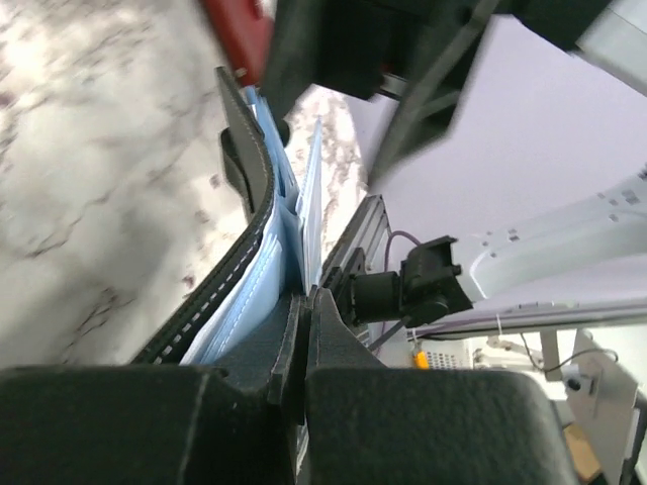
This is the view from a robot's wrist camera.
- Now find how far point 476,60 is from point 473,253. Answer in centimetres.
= 26.8
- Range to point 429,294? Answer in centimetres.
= 44.0
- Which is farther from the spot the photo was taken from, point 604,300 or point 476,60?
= point 604,300
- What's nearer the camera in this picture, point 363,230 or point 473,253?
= point 473,253
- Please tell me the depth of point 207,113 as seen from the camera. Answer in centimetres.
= 28.7
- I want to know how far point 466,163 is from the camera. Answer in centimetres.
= 69.8
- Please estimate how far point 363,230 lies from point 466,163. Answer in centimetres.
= 23.5
